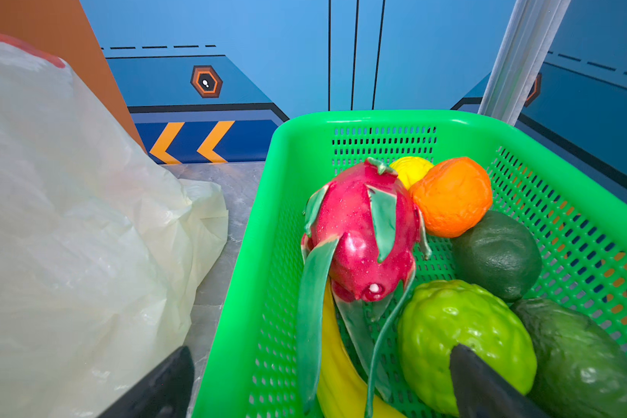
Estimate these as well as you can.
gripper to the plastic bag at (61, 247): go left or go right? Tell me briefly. Easy: left.
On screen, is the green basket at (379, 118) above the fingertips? Yes.
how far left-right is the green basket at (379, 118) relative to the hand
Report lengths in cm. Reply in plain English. 8 centimeters right to line up with the green basket at (379, 118).
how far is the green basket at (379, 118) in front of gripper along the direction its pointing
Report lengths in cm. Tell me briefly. Approximately 27 centimeters.
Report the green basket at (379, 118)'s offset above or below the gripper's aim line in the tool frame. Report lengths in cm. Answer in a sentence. In the tool frame, the vertical correction needed to align with the green basket at (379, 118) is 4 centimeters up.
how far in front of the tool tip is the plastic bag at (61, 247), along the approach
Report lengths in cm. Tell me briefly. 4 centimeters from the fingertips.
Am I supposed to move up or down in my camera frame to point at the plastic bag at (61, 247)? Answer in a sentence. The gripper should go up.
